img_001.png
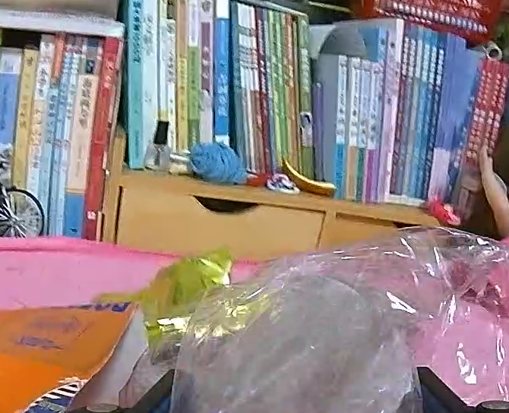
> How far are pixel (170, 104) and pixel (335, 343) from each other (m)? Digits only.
0.523
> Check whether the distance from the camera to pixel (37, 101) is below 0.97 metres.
yep
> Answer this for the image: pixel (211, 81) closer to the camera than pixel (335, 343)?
nope
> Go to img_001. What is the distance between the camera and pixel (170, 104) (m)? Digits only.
0.625
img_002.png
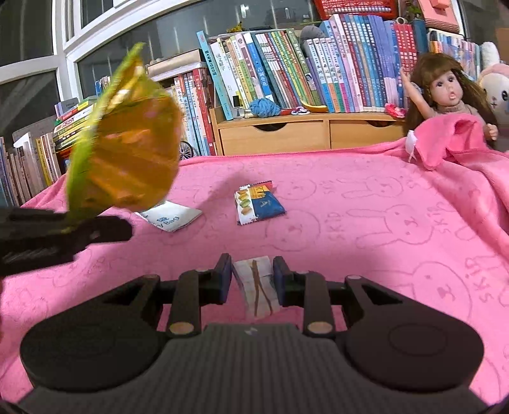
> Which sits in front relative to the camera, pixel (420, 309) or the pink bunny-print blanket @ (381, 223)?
pixel (420, 309)
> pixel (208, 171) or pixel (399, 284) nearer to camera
pixel (399, 284)
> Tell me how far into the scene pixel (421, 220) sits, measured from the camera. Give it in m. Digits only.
0.222
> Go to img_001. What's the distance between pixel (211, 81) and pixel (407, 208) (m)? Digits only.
0.279
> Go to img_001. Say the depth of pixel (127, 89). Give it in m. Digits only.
0.592
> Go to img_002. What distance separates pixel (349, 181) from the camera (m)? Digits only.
0.335
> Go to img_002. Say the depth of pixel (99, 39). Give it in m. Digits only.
0.589
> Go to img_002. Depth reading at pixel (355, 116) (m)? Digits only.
0.427
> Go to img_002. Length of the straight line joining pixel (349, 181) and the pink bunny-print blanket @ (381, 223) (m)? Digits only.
0.115
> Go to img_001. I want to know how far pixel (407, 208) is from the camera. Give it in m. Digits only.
0.678
